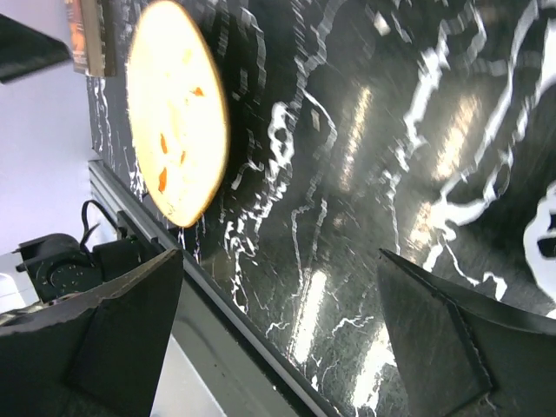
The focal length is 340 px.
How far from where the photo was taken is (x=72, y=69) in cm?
61.2

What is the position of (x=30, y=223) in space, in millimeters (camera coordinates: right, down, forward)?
(-518, 24, 694)

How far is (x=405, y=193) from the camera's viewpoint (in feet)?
0.59

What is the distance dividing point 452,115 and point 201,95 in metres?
0.22

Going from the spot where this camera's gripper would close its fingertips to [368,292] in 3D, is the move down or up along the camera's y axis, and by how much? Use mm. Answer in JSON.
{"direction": "down", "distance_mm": 30}

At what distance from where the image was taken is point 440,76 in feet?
0.51

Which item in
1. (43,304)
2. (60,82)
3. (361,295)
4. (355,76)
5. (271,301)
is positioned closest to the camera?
(355,76)

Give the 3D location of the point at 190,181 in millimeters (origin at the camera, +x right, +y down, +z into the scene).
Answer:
(-92, -32, 347)

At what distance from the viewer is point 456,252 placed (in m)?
0.17

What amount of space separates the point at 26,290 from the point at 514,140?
50.4cm

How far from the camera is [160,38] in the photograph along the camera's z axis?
12.56 inches

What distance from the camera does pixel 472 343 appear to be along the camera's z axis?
7.3cm

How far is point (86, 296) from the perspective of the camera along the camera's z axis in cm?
9.3

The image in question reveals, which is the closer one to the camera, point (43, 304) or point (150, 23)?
point (150, 23)

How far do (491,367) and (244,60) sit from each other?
253mm

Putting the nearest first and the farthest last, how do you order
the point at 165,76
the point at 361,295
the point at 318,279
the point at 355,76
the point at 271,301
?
the point at 355,76 < the point at 361,295 < the point at 318,279 < the point at 271,301 < the point at 165,76

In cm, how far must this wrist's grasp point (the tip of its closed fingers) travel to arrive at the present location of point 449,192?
8.8

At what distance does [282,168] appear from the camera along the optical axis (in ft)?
0.82

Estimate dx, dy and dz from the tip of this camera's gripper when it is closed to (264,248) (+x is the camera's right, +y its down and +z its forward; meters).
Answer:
(-0.012, 0.011, 0.137)

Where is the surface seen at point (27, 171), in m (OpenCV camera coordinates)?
(-0.490, -0.078, 0.648)

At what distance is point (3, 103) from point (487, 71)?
727 millimetres

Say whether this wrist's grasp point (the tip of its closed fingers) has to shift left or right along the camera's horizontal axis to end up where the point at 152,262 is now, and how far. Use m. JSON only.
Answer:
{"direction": "left", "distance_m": 0.046}

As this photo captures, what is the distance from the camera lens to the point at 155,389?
0.384ft

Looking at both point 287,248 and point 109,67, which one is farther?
point 109,67

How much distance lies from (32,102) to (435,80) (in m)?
0.70

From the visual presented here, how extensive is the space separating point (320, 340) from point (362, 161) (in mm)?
140

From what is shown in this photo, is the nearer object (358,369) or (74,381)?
(74,381)
